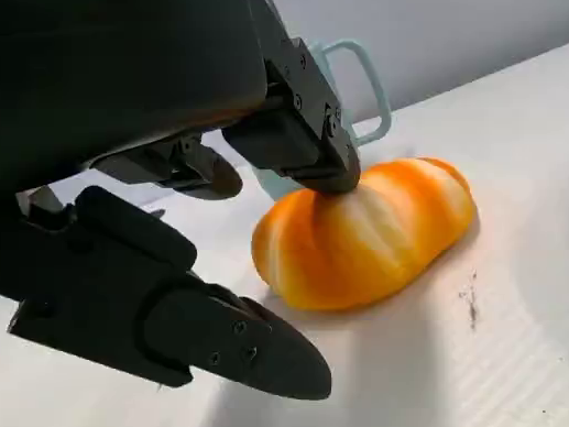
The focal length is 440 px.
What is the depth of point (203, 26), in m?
0.07
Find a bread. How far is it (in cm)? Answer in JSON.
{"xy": [370, 239], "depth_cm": 16.9}
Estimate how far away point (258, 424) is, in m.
0.15
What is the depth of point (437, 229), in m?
0.18
